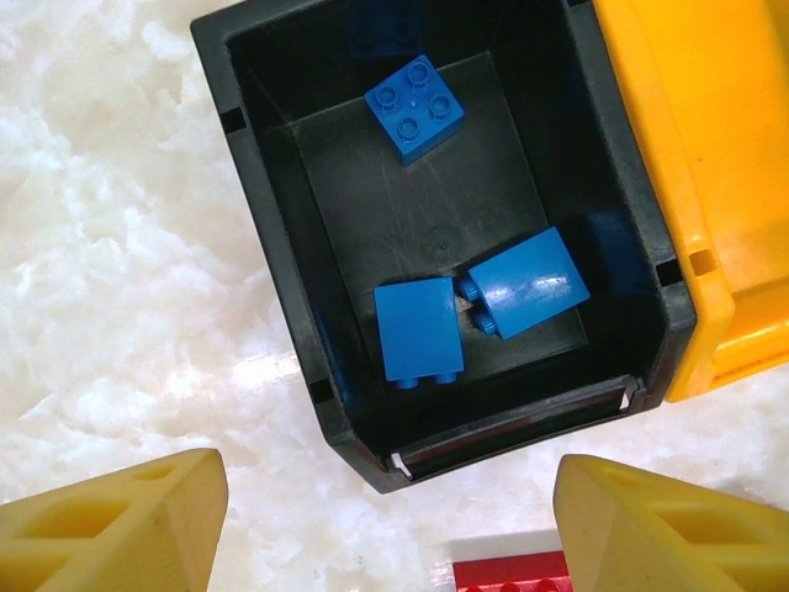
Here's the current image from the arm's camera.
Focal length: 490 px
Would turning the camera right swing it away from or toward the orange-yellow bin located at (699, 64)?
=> toward
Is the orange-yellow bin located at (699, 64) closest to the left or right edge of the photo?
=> right
